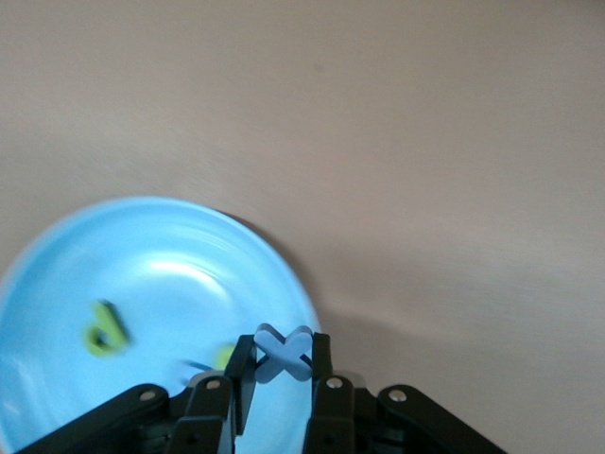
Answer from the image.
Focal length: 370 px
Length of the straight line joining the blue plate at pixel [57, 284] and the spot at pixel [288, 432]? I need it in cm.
17
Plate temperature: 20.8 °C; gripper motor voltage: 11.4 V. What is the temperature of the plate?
20.8 °C
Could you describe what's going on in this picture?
A black two-fingered gripper is holding a small blue piece above a plate. The plate rests on a plain beige surface and has a few small pieces on it, including a green one. Most of the surface around it is empty.
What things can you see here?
A blue plate, a black gripper, a blue X-shaped piece and some small green and blue pieces on a beige surface.
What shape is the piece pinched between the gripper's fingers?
An X shape
